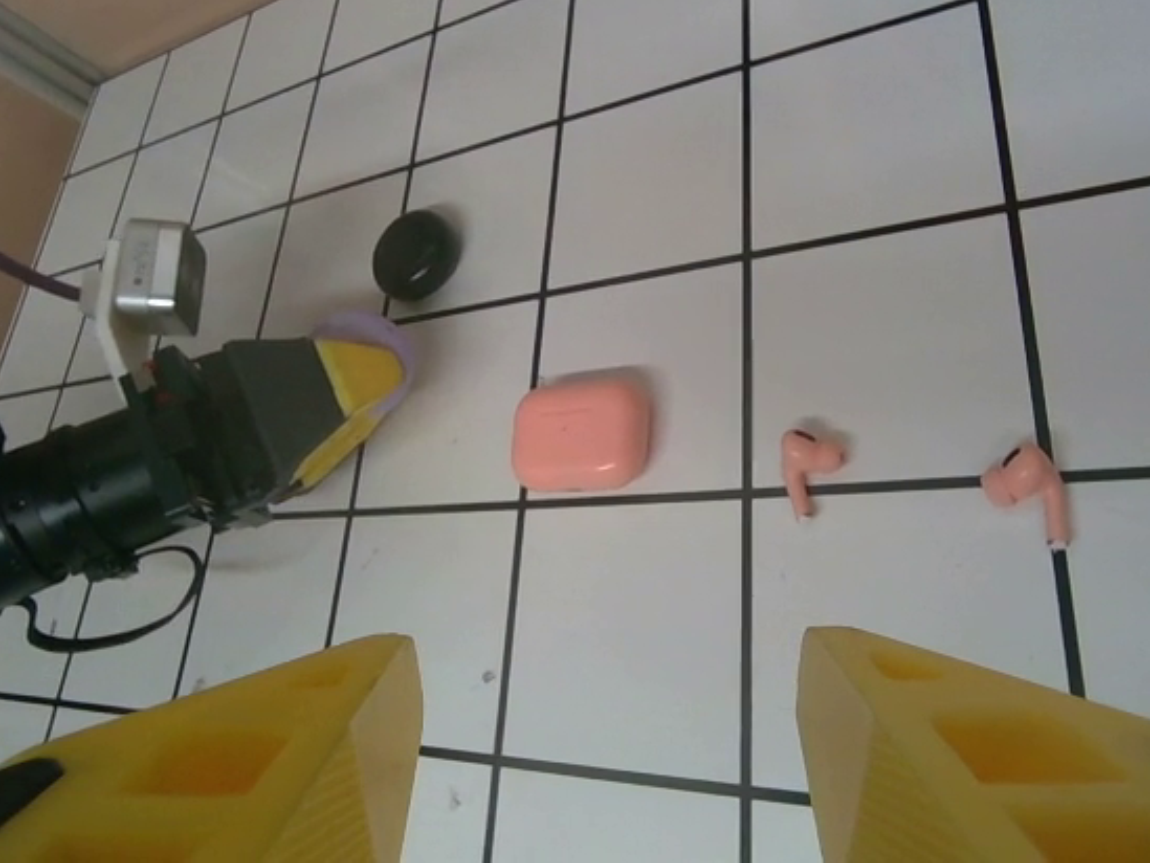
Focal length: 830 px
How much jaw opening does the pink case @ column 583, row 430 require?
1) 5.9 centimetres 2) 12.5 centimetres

1

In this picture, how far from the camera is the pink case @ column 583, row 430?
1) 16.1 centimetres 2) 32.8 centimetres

2

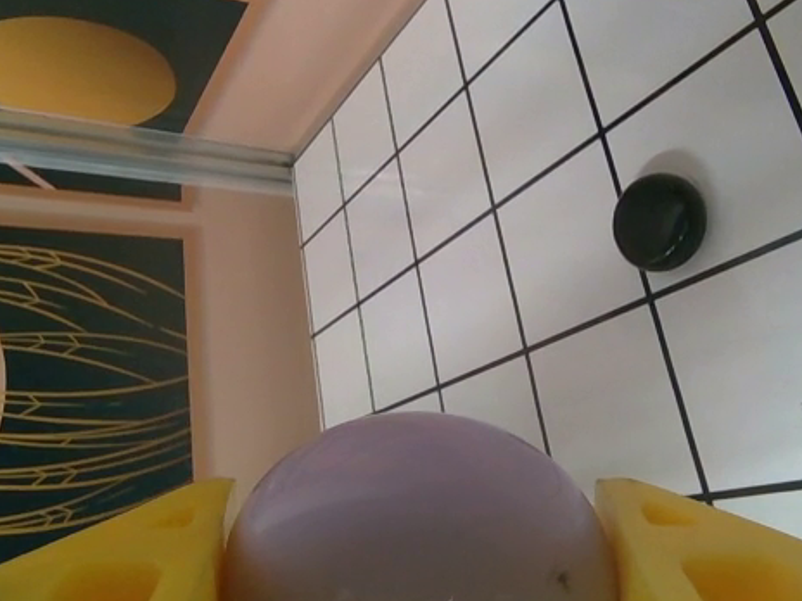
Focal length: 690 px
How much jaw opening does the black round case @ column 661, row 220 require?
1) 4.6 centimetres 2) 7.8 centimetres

1

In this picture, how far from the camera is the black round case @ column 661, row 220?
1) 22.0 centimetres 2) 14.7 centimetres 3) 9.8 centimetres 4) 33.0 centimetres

4

